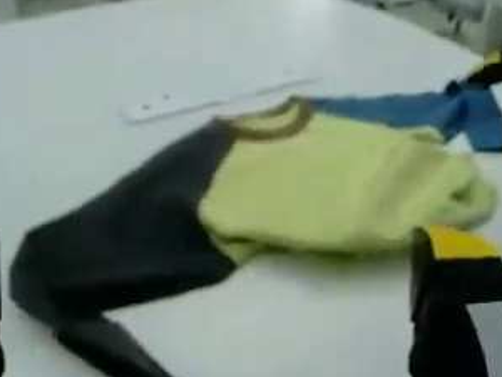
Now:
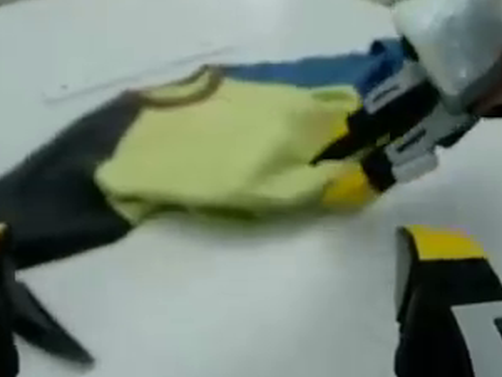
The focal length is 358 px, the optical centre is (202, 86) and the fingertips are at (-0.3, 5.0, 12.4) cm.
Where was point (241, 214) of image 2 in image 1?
[344, 256]
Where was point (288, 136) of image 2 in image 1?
[385, 177]
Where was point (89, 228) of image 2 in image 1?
[190, 267]
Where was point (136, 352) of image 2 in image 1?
out of view
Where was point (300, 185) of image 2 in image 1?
[401, 228]
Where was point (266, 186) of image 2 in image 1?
[371, 229]
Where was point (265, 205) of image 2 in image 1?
[370, 248]
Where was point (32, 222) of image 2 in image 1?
[128, 257]
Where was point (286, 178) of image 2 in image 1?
[388, 220]
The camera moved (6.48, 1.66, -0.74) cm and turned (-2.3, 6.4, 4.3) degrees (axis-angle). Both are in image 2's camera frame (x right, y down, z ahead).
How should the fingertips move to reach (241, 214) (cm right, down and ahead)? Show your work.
Same point in image 1: (344, 256)
Lens distortion: too large to triangulate
Estimated depth ≈ 28.0 cm
Right of the camera ≈ 3.2 cm
Down from the camera ≈ 10.5 cm
From the fingertips = (right, down, depth) - fingertips = (3.2, 10.5, 28.0) - (-0.3, 5.0, 12.4) = (3.5, 5.5, 15.6) cm
Would closing now pinch that exact spot? no
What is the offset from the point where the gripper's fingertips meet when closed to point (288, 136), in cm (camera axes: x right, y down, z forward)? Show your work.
Same point in image 1: (385, 177)
Lens distortion: too large to triangulate
Estimated depth ≈ 32.5 cm
Right of the camera ≈ 8.0 cm
Down from the camera ≈ 4.6 cm
From the fingertips = (right, down, depth) - fingertips = (8.0, 4.6, 32.5) - (-0.3, 5.0, 12.4) = (8.3, -0.4, 20.1) cm
Would closing now pinch that exact spot? no
